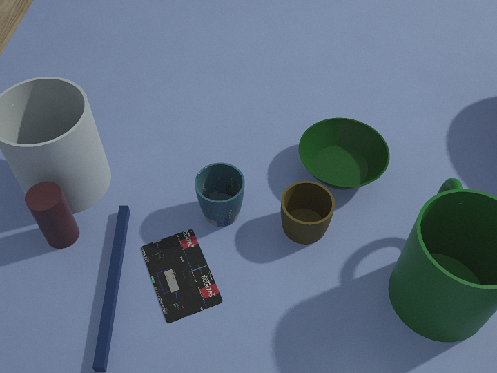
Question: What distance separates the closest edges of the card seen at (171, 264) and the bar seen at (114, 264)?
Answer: 0.6 inches

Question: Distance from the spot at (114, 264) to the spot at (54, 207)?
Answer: 3.0 inches

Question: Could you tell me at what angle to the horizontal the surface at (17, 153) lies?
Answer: 90°

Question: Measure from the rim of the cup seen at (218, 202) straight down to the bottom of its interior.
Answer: 1.7 inches

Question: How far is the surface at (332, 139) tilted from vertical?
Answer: 35°

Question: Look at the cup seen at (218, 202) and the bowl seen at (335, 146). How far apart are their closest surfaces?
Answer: 2.7 inches

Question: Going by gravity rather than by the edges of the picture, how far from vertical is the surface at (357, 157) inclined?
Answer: 90°

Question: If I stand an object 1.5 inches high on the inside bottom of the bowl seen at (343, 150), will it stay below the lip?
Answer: no

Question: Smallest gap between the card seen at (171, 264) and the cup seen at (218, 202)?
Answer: 0.7 inches

